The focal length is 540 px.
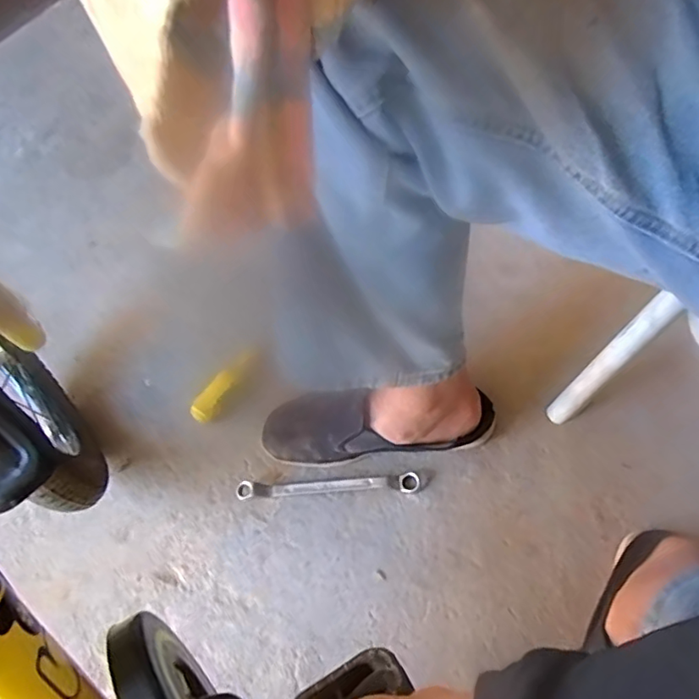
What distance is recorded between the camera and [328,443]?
22.61 inches

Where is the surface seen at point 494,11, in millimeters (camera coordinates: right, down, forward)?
(68, -159, 256)

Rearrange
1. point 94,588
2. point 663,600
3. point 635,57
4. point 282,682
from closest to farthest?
point 635,57, point 663,600, point 282,682, point 94,588

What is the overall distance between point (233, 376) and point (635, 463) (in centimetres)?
47.1

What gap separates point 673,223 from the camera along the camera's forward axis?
31.9 cm

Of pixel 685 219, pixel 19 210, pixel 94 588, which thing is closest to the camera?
pixel 685 219

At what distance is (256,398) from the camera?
65.5cm

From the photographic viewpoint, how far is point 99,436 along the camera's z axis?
25.08 inches

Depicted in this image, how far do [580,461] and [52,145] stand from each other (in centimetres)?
99.3

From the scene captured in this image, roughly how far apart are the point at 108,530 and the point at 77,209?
53.7 cm

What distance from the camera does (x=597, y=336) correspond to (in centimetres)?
67.3

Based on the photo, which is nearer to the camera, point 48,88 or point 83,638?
point 83,638

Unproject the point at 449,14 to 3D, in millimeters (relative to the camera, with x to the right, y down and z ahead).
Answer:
(48, -159, 258)

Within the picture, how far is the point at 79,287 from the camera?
78.5 cm

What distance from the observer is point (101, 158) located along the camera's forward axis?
0.94m

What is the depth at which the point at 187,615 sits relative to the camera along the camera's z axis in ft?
1.75

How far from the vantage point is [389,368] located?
0.48m

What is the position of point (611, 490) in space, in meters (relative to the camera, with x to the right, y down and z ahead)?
(0.277, 0.149, 0.574)

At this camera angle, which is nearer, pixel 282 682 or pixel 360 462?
pixel 282 682

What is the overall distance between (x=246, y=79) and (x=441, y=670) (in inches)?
20.75

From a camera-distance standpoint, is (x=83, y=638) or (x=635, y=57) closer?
(x=635, y=57)

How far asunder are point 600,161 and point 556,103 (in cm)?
4.0

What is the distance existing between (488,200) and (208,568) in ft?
1.46
